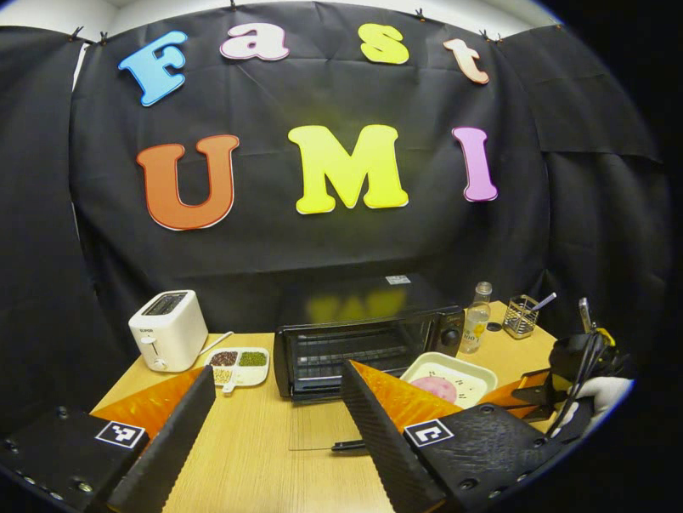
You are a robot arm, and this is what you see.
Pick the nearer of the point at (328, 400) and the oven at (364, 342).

the point at (328, 400)

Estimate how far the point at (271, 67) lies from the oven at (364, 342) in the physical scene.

91.5cm

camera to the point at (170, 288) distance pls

66.1cm

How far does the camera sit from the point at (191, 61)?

54.1cm

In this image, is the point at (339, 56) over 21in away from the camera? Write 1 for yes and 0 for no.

1

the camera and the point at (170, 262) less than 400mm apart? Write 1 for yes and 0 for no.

0

